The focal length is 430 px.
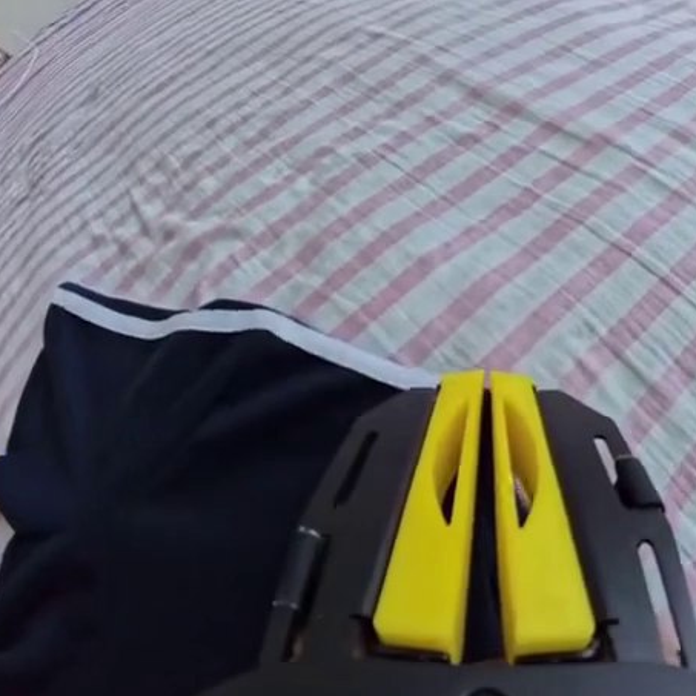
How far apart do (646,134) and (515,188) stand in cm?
10.6

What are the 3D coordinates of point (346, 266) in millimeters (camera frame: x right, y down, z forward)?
(-2, -47, 251)

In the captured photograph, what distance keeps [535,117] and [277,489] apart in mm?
277

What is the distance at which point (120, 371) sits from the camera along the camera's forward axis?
0.847ft

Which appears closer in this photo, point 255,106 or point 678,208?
point 678,208

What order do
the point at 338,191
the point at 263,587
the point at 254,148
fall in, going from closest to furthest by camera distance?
the point at 263,587
the point at 338,191
the point at 254,148

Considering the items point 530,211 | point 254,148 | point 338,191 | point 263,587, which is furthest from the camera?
point 254,148

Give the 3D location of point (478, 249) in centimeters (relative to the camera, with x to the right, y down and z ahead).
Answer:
(6.9, -5.5, 22.6)

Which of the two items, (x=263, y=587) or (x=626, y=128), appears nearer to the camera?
(x=263, y=587)

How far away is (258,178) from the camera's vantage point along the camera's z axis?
0.308 metres

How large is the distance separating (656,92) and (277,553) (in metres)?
0.382

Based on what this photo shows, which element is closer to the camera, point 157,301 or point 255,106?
point 157,301

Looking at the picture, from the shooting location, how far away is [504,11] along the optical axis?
0.329 m

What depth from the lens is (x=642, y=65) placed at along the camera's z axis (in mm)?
252

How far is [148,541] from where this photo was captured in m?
0.202

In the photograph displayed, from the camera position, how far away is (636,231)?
19.7cm

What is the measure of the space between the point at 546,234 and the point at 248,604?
23.7cm

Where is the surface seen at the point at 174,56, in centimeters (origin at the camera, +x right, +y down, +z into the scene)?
(-23.9, -35.1, 46.7)

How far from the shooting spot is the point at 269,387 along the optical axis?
20.4 cm

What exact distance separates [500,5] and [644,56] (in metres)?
0.157

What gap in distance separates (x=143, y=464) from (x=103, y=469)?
0.110 ft

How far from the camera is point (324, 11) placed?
411 millimetres

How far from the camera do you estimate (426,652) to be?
0.055 metres
